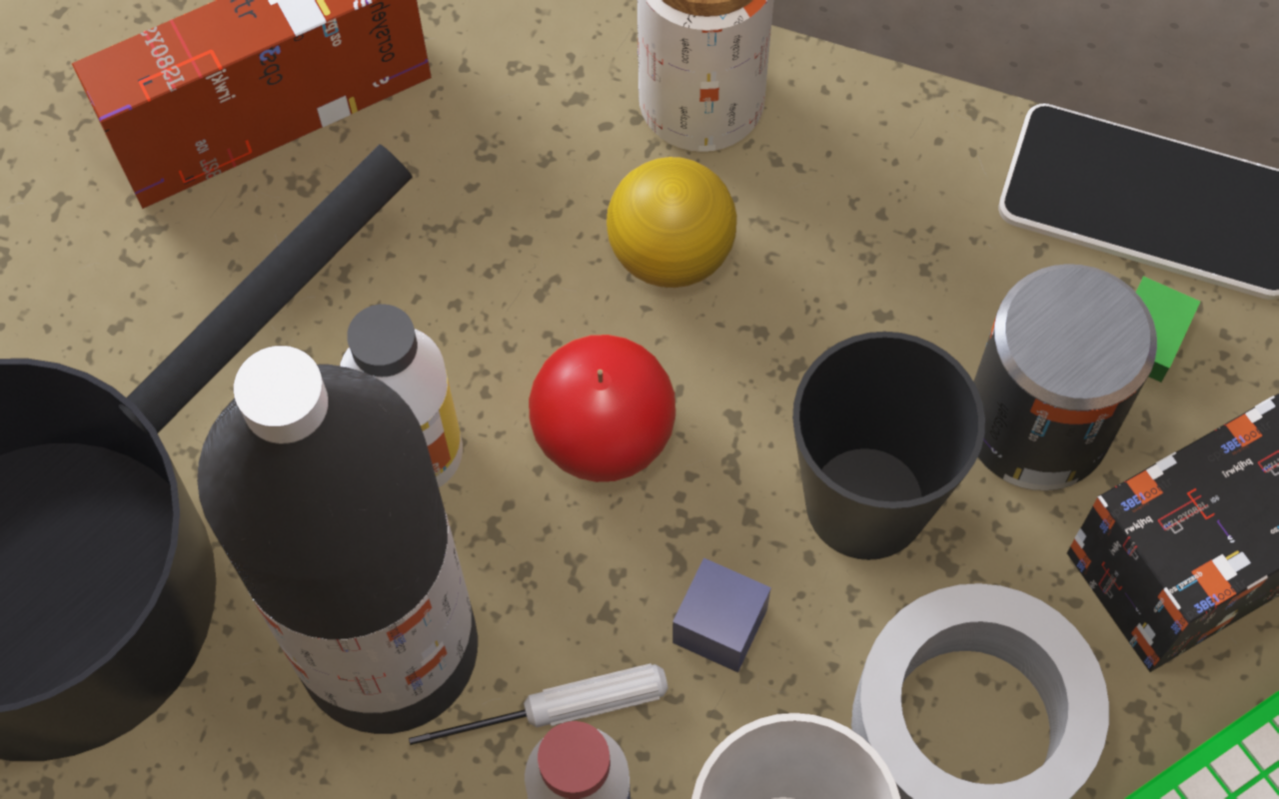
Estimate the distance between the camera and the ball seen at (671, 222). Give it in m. Roughly 1.009 metres.
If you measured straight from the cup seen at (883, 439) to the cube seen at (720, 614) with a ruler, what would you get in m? Roughly 0.129 metres.
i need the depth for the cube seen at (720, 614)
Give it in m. Roughly 0.958 metres.
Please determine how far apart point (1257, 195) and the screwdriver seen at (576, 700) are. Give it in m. Roughly 0.449 metres.
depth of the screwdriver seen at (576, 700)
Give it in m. Roughly 0.961 metres.
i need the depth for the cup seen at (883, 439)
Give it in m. Roughly 1.013 metres.
